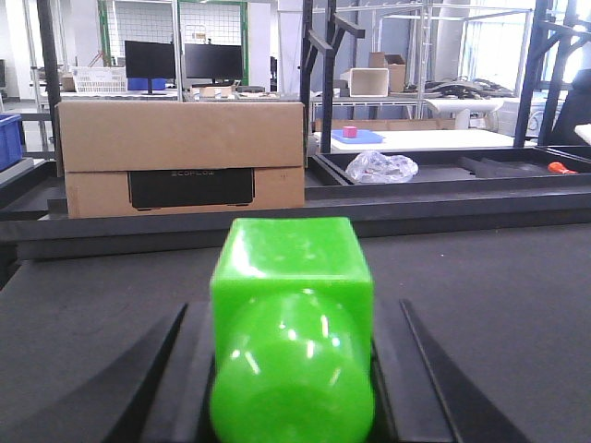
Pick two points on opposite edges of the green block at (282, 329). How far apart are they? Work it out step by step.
True size: about 3.0 cm
Edges: (213, 329), (372, 329)
Size in pixels = 372 - 213 = 159 px
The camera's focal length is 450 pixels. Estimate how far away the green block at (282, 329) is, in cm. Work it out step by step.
Depth = focal length * true size / size in pixels = 450 * 3.0 / 159 = 8.5 cm
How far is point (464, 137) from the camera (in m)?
2.432
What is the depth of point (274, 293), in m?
0.085
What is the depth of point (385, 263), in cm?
85.6
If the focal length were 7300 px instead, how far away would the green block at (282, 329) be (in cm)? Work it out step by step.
Depth = focal length * true size / size in pixels = 7300 * 3.0 / 159 = 137.7 cm
